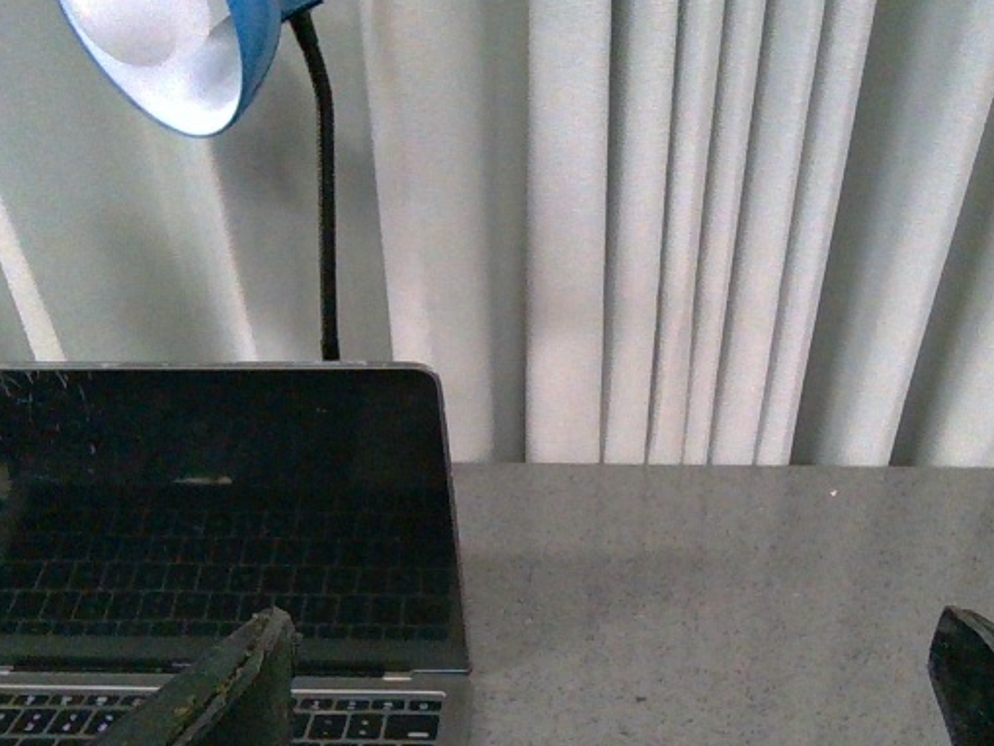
The gap between the jaw tips and the blue gooseneck desk lamp at (184, 49) is about 36.8 cm.
